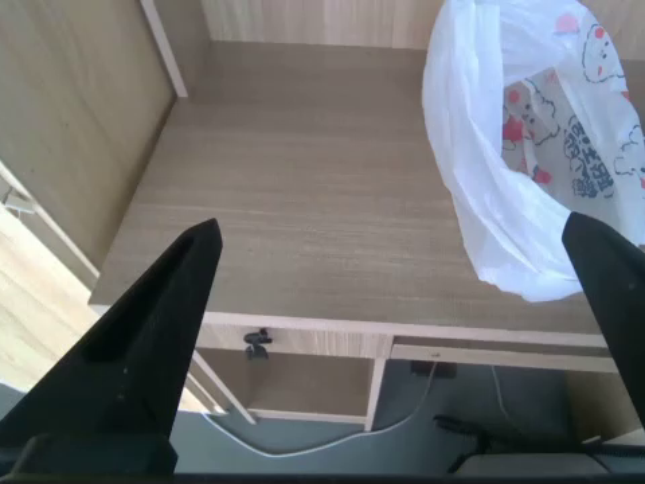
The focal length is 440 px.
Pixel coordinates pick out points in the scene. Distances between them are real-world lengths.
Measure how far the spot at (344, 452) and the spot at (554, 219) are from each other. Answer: Looks like 80.3 centimetres.
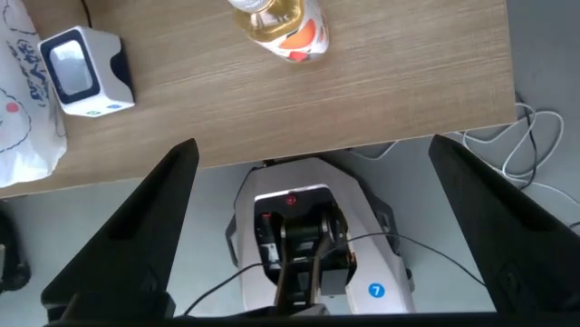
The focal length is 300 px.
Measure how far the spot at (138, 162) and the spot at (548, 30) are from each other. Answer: Looks like 119.3 centimetres.
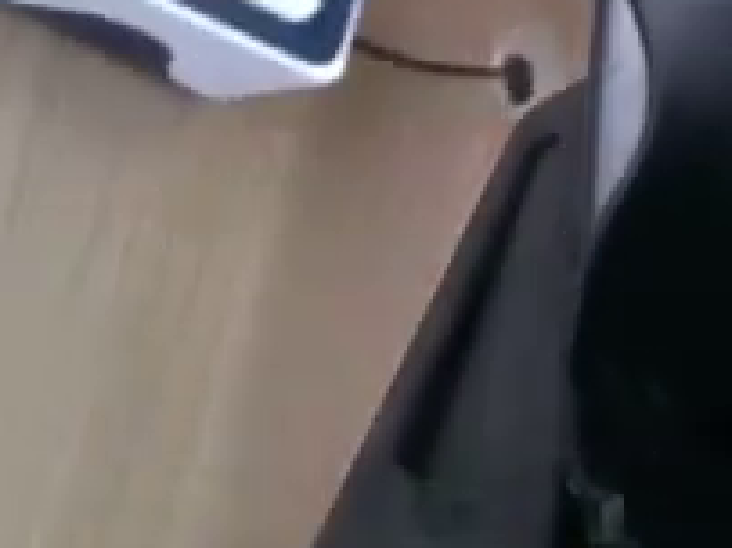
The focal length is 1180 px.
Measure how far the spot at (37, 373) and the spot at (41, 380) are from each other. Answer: Looks like 0.3 centimetres.
